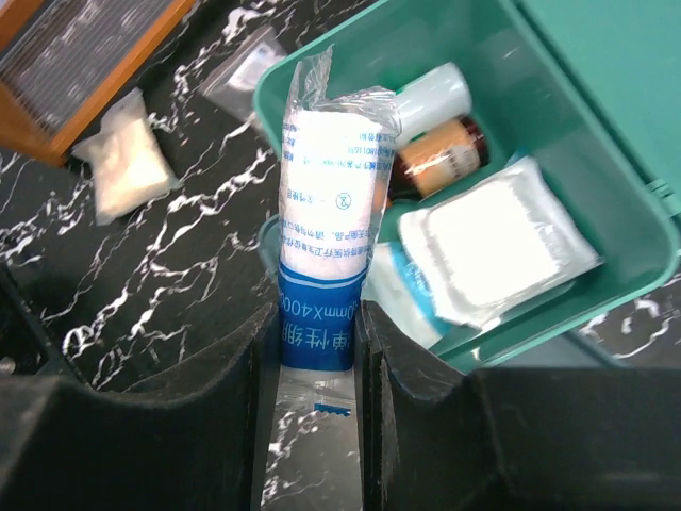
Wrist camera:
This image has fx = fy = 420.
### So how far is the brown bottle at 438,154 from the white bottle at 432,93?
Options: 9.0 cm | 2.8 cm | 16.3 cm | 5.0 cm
5.0 cm

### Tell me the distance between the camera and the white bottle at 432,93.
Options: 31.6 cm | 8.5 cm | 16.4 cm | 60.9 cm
31.6 cm

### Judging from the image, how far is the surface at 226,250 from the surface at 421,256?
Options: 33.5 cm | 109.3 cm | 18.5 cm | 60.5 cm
18.5 cm

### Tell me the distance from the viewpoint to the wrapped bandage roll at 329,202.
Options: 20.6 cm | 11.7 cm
11.7 cm

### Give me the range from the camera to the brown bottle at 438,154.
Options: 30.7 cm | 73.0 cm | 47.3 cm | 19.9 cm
30.7 cm

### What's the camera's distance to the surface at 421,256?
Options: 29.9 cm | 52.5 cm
29.9 cm

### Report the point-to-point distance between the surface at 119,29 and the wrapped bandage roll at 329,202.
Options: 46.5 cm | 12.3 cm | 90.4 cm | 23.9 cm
46.5 cm

